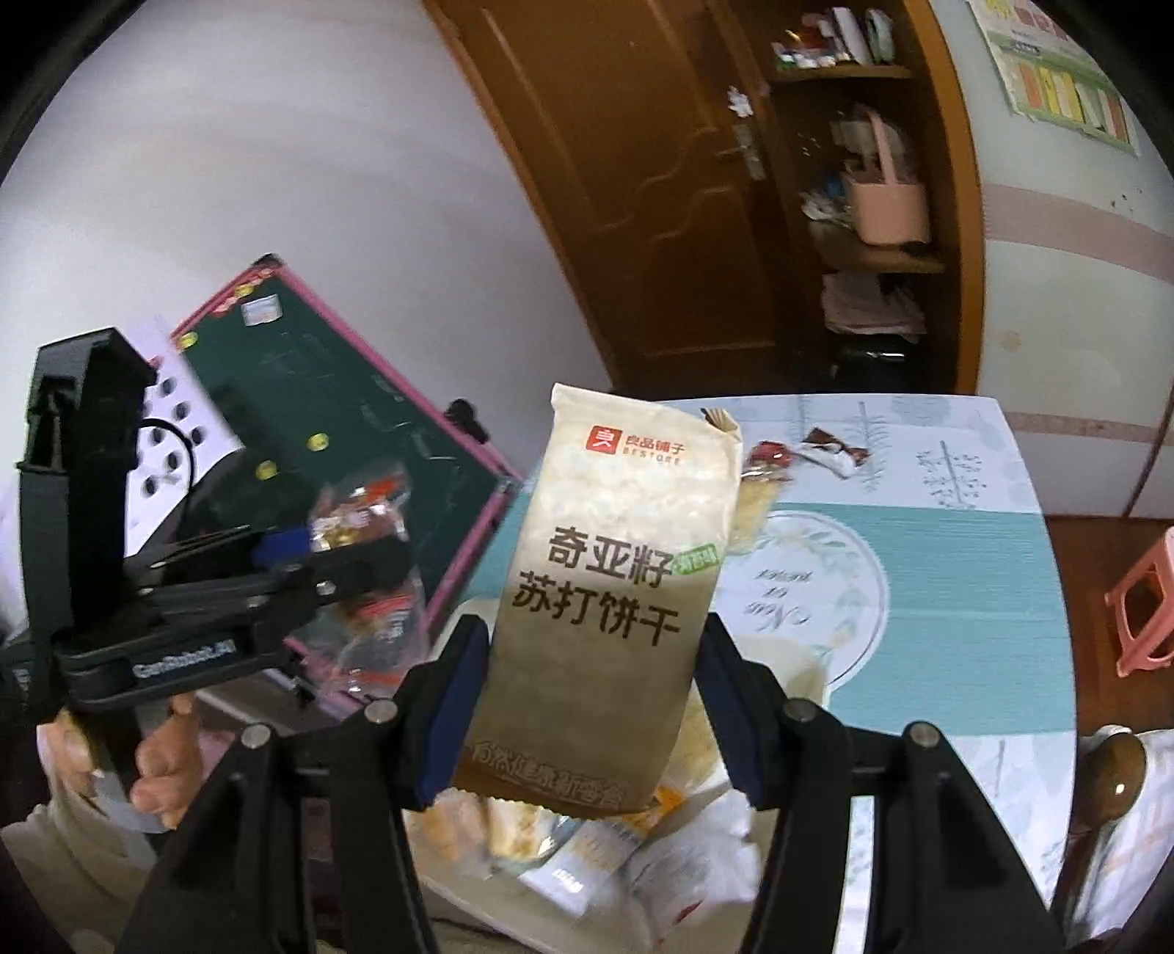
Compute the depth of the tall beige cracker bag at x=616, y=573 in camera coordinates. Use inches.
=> 4.5 in, roughly.
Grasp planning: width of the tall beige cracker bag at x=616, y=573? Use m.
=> Somewhere near 0.052 m.
